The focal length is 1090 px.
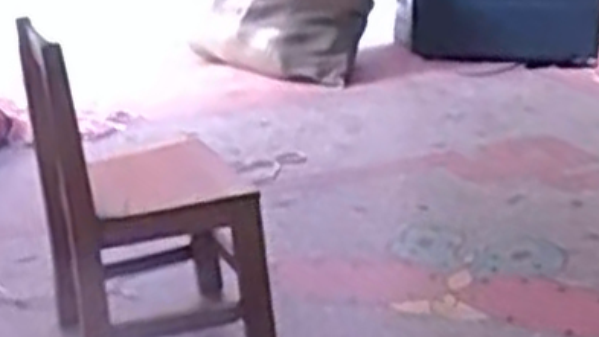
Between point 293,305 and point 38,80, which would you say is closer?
point 38,80

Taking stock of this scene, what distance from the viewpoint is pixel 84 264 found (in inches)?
59.36

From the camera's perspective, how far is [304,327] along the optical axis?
166.9cm

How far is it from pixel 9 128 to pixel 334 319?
3.889 feet

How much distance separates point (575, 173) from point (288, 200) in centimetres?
61.5

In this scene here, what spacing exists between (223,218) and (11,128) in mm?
1223

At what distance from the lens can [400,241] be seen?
2023mm

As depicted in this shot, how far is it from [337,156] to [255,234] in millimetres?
1115

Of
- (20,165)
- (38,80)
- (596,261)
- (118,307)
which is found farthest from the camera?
(20,165)

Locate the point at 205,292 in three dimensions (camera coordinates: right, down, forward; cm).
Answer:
(-15.1, 19.7, 172.8)

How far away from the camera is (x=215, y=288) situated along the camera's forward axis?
1.721 metres

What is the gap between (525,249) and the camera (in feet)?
6.374

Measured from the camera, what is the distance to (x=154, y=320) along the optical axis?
5.287 ft

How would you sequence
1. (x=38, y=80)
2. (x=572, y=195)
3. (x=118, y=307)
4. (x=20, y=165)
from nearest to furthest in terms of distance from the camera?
1. (x=38, y=80)
2. (x=118, y=307)
3. (x=572, y=195)
4. (x=20, y=165)

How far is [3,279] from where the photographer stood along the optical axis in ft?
6.100

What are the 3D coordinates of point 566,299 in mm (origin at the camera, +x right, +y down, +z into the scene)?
(410, 203, 1707)

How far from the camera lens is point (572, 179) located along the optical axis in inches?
89.82

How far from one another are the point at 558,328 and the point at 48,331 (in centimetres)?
78.6

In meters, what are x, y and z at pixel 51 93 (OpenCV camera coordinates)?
(-0.327, -0.099, 1.419)

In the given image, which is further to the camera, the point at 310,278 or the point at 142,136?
the point at 142,136

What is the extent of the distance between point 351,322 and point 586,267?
0.446 m

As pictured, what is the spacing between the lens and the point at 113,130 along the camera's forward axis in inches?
105.69
